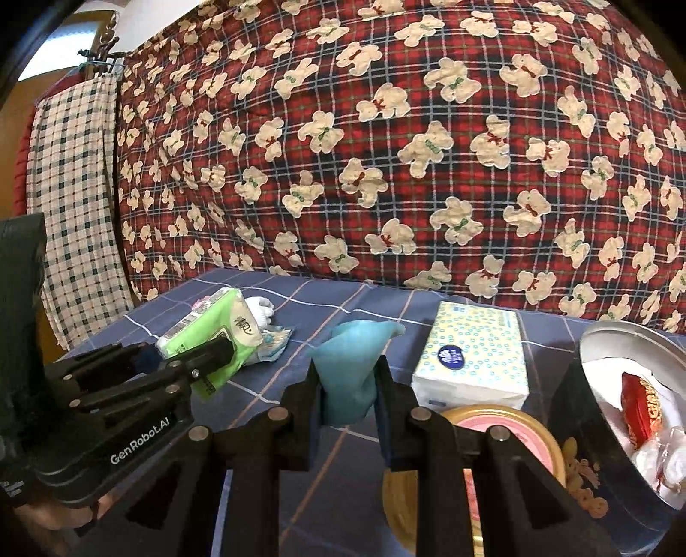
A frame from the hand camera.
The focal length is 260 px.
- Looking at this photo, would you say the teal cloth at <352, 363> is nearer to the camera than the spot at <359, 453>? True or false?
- True.
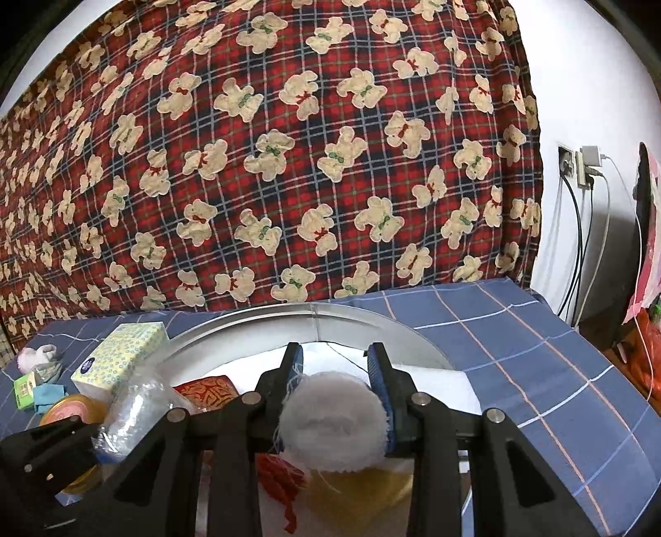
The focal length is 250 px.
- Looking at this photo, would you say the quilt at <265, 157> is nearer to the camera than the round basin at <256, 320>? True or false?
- False.
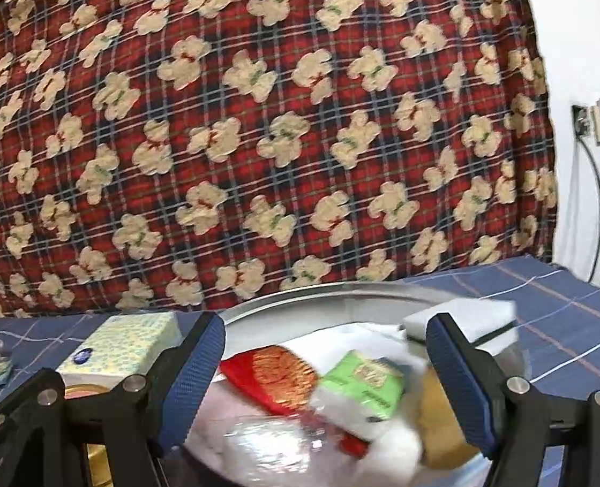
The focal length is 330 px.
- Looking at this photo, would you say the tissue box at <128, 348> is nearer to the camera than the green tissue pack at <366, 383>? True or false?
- False.
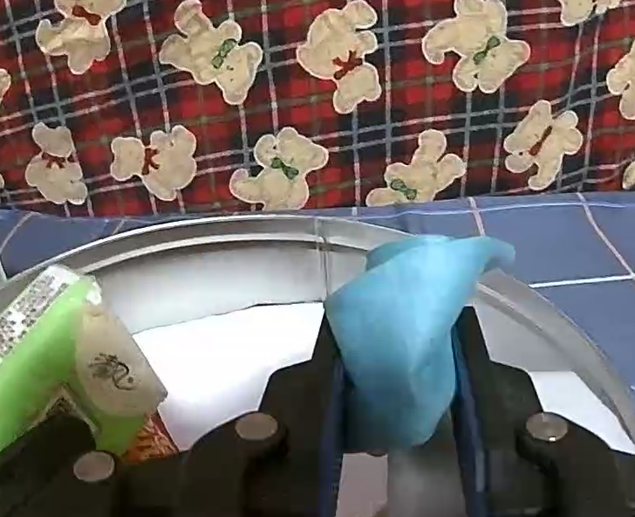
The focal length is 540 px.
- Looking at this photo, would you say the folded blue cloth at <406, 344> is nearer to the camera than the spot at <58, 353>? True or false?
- True.
